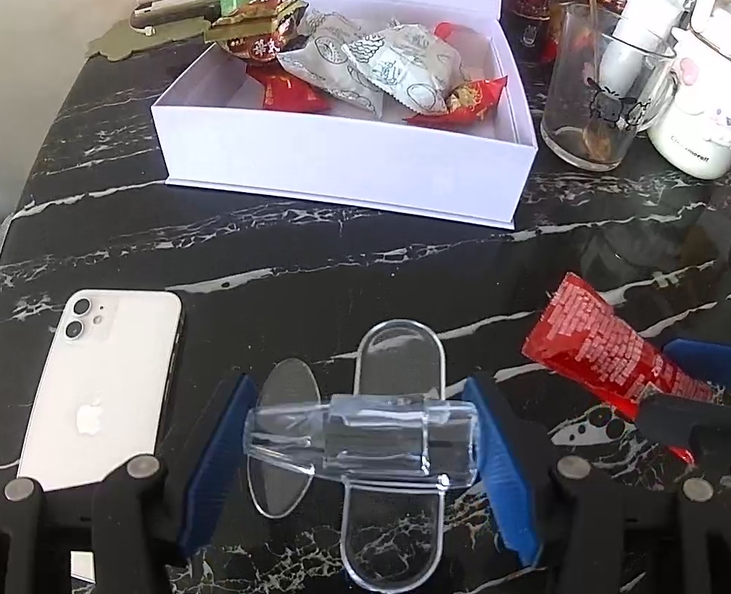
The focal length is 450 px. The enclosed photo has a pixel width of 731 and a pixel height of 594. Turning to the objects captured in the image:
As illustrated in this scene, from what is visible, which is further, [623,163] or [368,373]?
[623,163]

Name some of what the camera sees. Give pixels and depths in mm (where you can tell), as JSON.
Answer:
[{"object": "clear plastic clip", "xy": [363, 438]}, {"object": "white box", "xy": [345, 151], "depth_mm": 232}, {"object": "white phone", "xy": [102, 391], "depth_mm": 176}]

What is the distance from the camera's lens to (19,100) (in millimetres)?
495

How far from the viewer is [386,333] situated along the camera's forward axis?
139mm

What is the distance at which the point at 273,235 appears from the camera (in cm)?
24.7

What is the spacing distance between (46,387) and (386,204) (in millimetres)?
214

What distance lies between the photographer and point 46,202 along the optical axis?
10.09 inches

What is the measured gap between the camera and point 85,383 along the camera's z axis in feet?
0.580

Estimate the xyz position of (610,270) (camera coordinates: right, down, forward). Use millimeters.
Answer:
(151, -13, 244)

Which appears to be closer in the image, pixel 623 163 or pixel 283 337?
pixel 283 337

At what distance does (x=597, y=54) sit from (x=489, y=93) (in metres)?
0.094

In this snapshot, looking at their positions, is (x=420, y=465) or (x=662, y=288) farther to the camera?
(x=662, y=288)

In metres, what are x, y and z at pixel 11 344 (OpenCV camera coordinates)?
(-0.197, 0.032, 0.191)

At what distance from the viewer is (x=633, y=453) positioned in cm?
17.8

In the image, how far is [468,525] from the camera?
6.35 inches

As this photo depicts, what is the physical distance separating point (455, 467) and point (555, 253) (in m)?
0.188

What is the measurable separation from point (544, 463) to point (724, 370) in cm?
9.3

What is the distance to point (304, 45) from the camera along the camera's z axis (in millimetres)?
289
